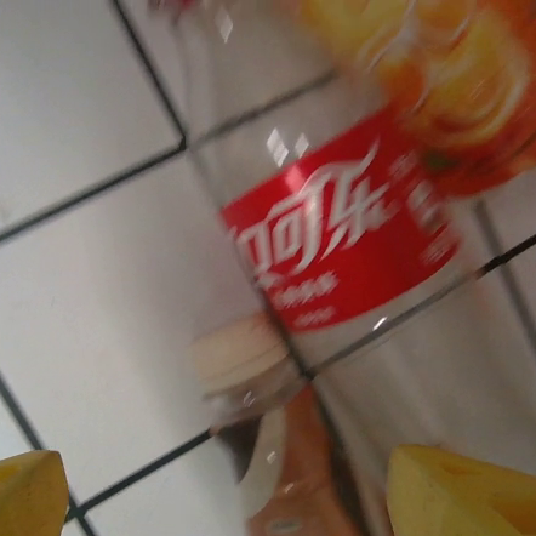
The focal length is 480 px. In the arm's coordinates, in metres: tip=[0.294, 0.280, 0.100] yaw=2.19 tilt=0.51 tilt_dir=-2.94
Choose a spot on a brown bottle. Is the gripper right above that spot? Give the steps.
Brown bottle: at (290, 515)
Where the gripper would land: (172, 389)
Offset right in the picture ≈ 0.031 m
Offset up in the picture ≈ -0.033 m
Picture right, in the arm's axes = (cos(yaw), sin(yaw)) = (cos(2.19), sin(2.19)) = (-0.580, 0.814)
Picture up, in the arm's axes = (-sin(yaw), cos(yaw)) = (-0.814, -0.580)
Move = offset right * picture right + offset up * picture up = 0.031 * (-0.580, 0.814) + (-0.033) * (-0.814, -0.580) = (0.009, 0.044) m
Goal = tip + move = (0.294, 0.280) + (0.009, 0.044) = (0.303, 0.324) m
Length of the move = sqrt(0.009^2 + 0.044^2) = 0.045 m
Lined up (within 0.02 m)? 0.045 >= 0.02, so no
